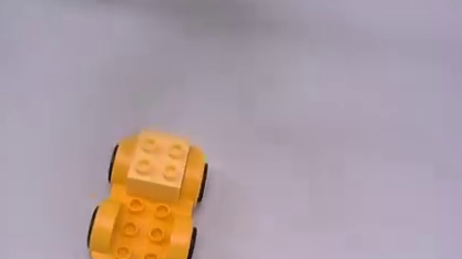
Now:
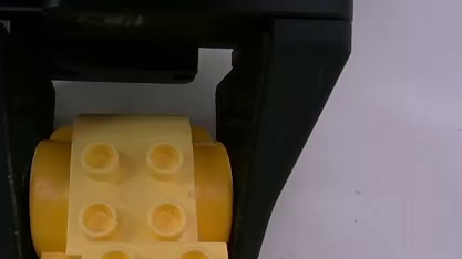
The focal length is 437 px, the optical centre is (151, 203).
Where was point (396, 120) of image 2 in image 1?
[310, 173]
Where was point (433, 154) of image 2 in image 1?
[324, 194]
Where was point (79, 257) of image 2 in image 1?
[126, 184]
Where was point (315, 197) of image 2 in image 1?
[250, 201]
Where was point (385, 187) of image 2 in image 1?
[290, 204]
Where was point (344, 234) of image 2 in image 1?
[259, 221]
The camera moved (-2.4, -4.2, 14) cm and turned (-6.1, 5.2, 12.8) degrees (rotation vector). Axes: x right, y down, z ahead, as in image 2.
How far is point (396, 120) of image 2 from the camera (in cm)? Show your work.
Same point in image 1: (310, 173)
Lens distortion: small
Without the rotation = (310, 173) rotated by (6.1, -5.2, -12.8) degrees = (253, 98)
Shift in x = 253 - 396 = -143 px
Pixels from centre = 253 - 151 = 102 px
Depth = (focal length · move right - pixels from centre · move ahead) / shift = (437 · (-2.4) - 102 · 14) / (-143) = (-1048.8 - 1428) / (-143) = -2476.8 / (-143) = 17.3 cm
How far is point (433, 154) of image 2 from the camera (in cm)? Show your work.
Same point in image 1: (324, 194)
Lens distortion: too large to triangulate
Depth ≈ 16.6 cm
